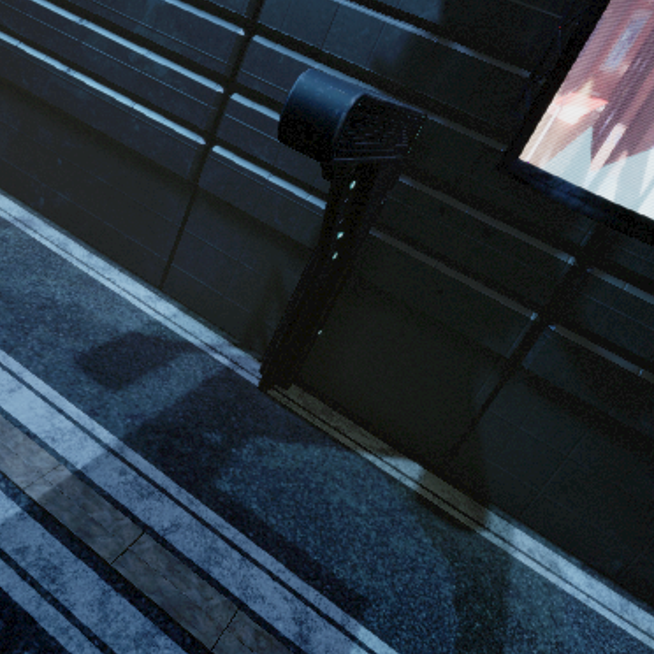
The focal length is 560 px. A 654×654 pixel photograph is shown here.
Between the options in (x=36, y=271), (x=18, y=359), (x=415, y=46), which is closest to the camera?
(x=18, y=359)

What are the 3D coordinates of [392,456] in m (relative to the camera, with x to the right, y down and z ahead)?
(1.00, 2.05, 9.56)

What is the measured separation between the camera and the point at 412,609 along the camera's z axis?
7053 mm

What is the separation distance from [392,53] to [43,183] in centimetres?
751

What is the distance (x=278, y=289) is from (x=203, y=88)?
364cm

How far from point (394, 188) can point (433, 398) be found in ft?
11.2

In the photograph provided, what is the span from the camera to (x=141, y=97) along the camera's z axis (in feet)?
30.7

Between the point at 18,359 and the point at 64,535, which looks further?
the point at 18,359

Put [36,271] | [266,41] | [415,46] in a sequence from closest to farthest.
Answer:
[415,46]
[266,41]
[36,271]

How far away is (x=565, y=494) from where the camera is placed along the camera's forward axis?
9.22 m

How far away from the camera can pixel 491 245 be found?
8.28 metres

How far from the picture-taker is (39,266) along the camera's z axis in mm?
9479

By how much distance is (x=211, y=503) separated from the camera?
6893 millimetres

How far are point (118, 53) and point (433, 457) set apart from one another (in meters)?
8.84

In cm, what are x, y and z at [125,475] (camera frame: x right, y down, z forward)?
(-241, 174, 661)

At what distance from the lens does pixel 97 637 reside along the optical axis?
16.4 ft

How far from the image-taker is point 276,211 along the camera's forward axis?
9170mm

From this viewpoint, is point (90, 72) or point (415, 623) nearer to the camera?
point (415, 623)

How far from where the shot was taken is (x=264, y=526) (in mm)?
7000

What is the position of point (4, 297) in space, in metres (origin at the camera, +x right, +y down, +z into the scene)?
(-5.08, -0.46, 8.28)

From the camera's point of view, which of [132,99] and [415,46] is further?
[132,99]

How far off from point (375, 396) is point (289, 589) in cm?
396

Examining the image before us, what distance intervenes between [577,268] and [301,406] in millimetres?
4662
